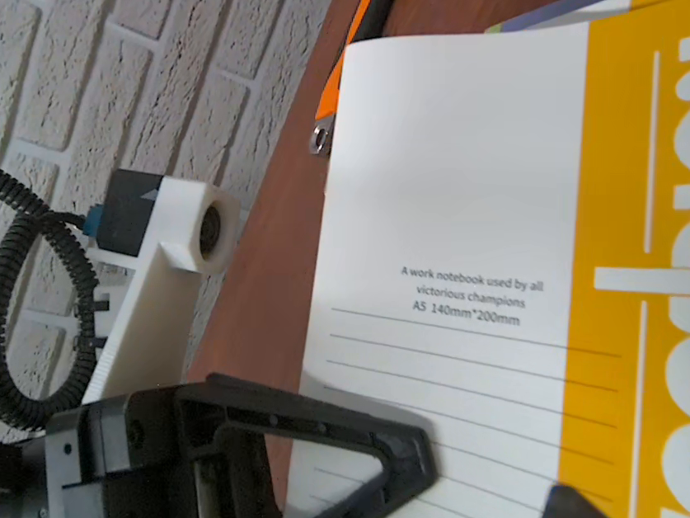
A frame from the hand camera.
From the viewpoint of this photo, point (573, 418) is 175 millimeters away.
The range from the camera to point (664, 43) is 173 millimeters.
The camera is separated from point (493, 86) by 195 millimeters.
The additional distance from the camera to point (113, 157), beyond point (440, 165), is 265 millimeters.
The depth of point (577, 109) is 185 millimeters.
Point (493, 86) and point (664, 43) are 48 millimeters apart.
By my estimate, point (249, 405) is 187 millimeters from the camera.
